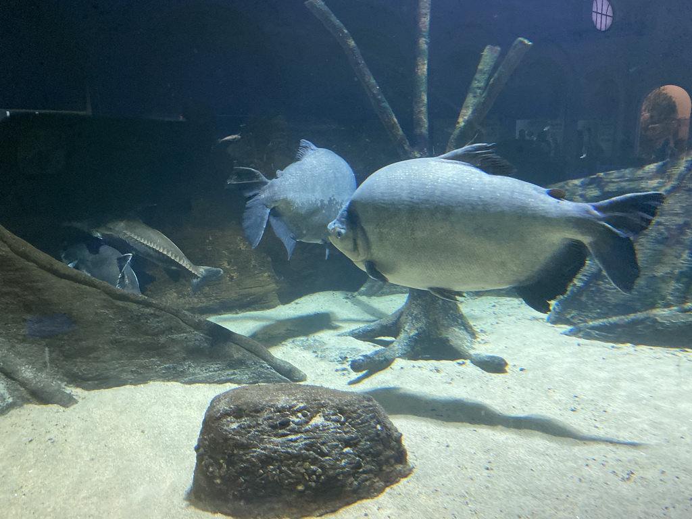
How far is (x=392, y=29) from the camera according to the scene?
313 inches

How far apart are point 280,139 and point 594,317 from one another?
4.66 m

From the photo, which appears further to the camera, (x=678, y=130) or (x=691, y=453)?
(x=678, y=130)

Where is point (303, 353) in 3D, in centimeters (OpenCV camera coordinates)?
(-43, 95, 384)

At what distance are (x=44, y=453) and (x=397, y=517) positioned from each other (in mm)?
1914

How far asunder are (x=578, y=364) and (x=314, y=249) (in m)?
3.83

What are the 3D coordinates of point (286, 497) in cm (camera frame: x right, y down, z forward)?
(-26, 103, 165)

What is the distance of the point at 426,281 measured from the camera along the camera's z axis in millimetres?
2285

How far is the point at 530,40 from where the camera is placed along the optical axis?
880cm

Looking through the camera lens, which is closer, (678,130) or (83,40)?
(83,40)

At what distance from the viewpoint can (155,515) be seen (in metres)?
1.68

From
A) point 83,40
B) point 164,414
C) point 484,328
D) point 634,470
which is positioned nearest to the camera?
point 634,470

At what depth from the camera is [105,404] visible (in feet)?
8.38

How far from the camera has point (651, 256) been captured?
14.7ft

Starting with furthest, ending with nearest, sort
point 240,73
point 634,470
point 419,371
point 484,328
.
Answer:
1. point 240,73
2. point 484,328
3. point 419,371
4. point 634,470

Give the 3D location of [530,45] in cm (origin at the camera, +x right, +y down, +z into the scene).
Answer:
(253, -294, 523)

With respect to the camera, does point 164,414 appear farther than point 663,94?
No

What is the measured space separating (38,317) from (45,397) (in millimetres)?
540

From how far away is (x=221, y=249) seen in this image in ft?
17.5

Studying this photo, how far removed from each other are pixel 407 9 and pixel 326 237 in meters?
6.68

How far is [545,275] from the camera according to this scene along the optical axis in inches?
78.9

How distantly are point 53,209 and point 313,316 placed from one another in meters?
3.20

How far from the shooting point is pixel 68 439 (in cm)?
219
